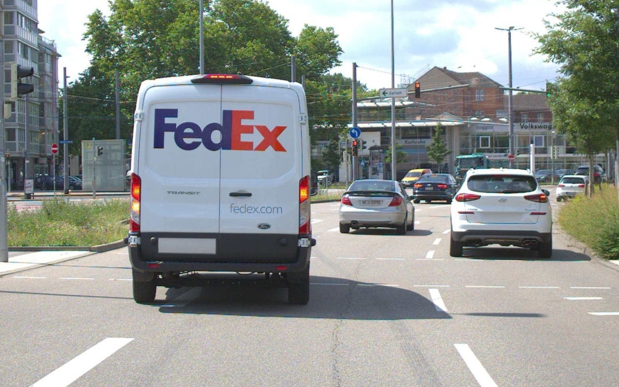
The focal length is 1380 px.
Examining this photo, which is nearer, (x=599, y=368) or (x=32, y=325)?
(x=599, y=368)

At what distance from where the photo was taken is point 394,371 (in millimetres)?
10715

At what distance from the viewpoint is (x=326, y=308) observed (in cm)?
1553

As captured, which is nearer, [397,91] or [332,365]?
[332,365]

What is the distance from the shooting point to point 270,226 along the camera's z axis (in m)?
14.3

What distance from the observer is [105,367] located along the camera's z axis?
1069 cm

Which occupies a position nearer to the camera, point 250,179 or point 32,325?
point 32,325

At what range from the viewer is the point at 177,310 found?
15.1m

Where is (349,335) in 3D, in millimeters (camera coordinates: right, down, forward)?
(373, 1322, 12960)

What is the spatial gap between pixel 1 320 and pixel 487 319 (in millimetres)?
5024

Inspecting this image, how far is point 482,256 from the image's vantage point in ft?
85.7

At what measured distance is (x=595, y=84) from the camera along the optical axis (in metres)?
29.9

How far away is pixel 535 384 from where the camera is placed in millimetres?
10031

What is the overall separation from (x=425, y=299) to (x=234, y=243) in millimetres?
3495

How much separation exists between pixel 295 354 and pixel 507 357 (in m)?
1.77

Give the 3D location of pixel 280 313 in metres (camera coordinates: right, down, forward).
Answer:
(-0.31, 1.28, 14.86)

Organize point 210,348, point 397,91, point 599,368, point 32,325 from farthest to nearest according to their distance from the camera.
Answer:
point 397,91, point 32,325, point 210,348, point 599,368

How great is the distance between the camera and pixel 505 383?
10.1 meters

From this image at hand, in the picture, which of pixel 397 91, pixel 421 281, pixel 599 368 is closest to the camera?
pixel 599 368

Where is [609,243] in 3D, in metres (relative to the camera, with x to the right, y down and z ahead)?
(5.40, 0.89, 25.01)

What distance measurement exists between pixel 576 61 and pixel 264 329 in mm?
18239

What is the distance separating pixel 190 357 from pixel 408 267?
11.3 m

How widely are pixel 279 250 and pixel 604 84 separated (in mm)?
16833
